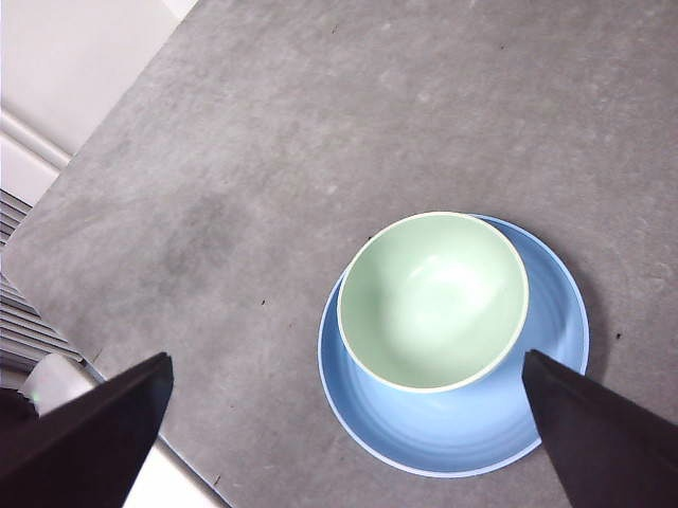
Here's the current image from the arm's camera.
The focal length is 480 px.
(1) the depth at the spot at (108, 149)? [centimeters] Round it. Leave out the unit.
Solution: 72
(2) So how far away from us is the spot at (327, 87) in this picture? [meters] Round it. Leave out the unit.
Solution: 0.58
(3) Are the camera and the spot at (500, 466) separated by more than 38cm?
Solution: No.
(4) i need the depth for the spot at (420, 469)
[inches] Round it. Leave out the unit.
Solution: 13
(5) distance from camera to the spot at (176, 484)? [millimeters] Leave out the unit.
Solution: 416
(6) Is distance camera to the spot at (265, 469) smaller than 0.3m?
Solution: No.
